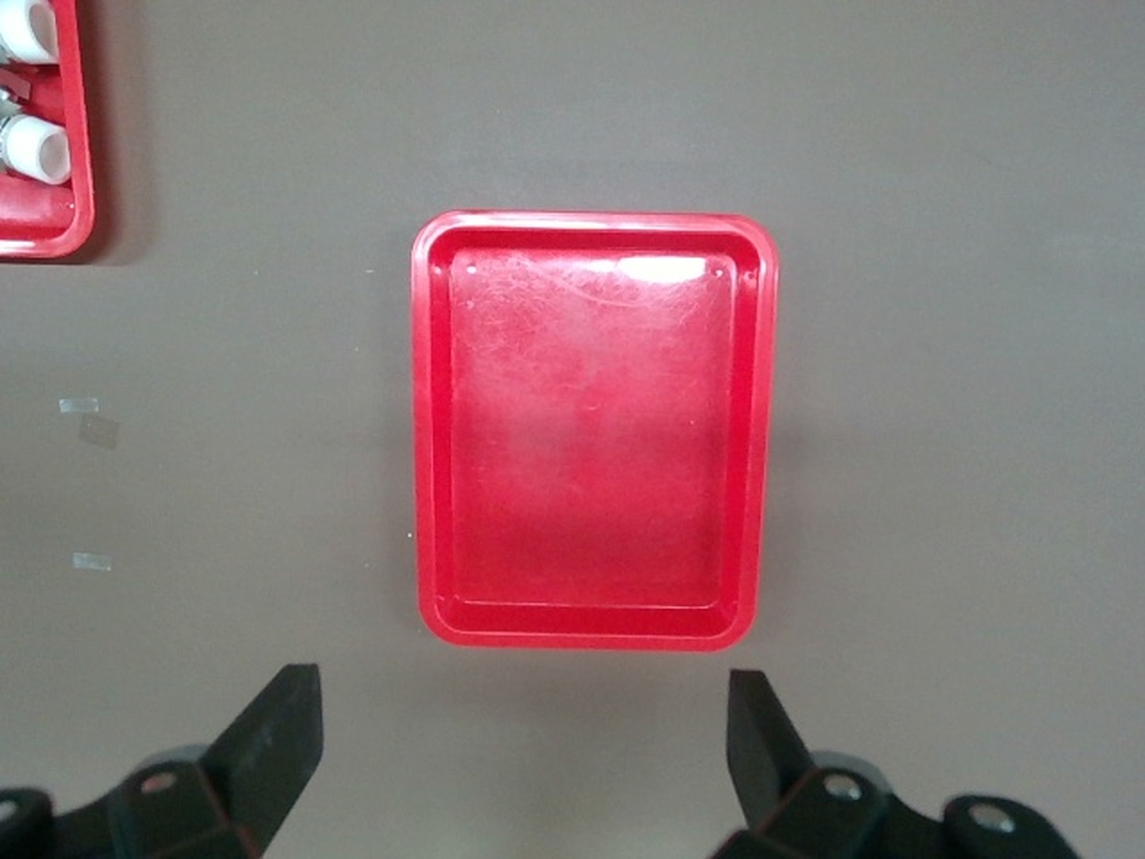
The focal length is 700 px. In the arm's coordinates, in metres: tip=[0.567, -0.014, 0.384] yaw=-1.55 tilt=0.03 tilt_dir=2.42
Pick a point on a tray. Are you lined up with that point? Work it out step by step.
Tray: pixel (594, 448)
Spot straight below the gripper: (569, 439)
Offset right in the picture ≈ 0.020 m
Offset up in the picture ≈ -0.007 m
Picture right, in the arm's axes = (cos(yaw), sin(yaw)) = (cos(-1.55), sin(-1.55)) = (0.021, -1.000)
Picture up, in the arm's axes = (-sin(yaw), cos(yaw)) = (1.000, 0.021)
Move = offset right · picture right + offset up · picture up = 0.020 · (0.021, -1.000) + (-0.007) · (1.000, 0.021) = (-0.007, -0.020) m
New position = tip + move = (0.567, -0.014) + (-0.007, -0.020) = (0.560, -0.034) m
Distance to move = √((-0.007)² + (-0.020)²) = 0.021 m
Lined up (within 0.02 m)? 0.021 ≥ 0.02, so no
